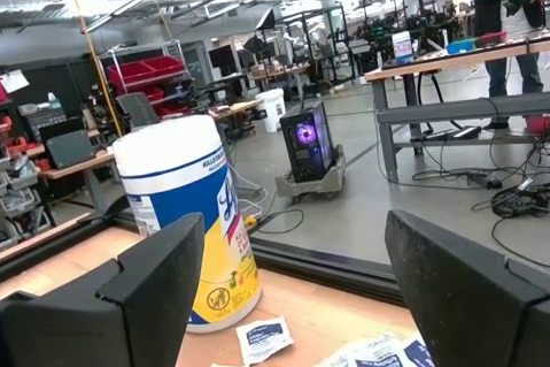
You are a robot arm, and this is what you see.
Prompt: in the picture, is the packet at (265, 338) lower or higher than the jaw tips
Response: Lower.

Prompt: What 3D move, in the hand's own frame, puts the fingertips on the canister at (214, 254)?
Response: Left 5.4 centimeters / down 16.3 centimeters / forward 22.2 centimeters.

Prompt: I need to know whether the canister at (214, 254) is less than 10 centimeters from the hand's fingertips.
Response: No.

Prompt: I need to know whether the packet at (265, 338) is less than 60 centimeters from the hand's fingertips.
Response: Yes.

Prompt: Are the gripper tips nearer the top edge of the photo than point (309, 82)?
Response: No.

